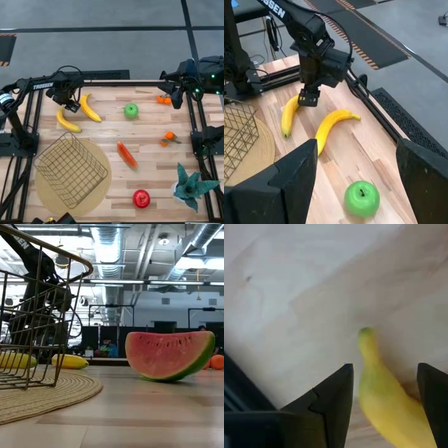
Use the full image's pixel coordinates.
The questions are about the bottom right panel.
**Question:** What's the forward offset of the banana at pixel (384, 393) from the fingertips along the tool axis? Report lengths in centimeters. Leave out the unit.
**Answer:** 1.7

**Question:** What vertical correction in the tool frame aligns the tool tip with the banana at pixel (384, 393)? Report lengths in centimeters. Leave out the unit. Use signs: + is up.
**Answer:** -2.5

